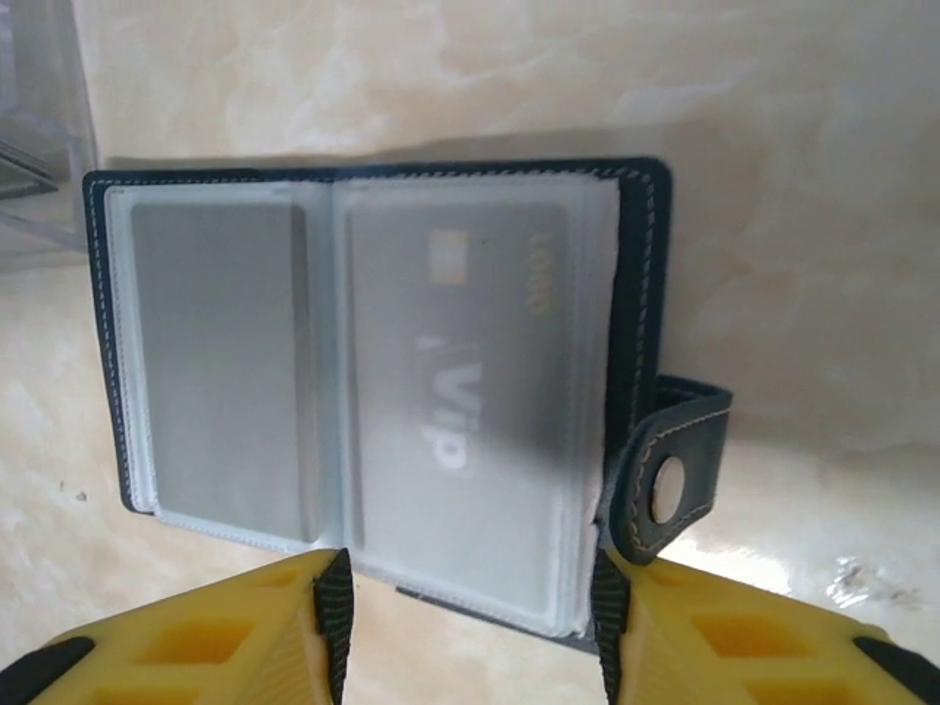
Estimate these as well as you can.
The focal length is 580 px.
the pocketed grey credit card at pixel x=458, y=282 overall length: 3.6 inches
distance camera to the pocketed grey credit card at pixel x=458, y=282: 4.8 inches
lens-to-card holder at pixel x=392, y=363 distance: 5.1 inches
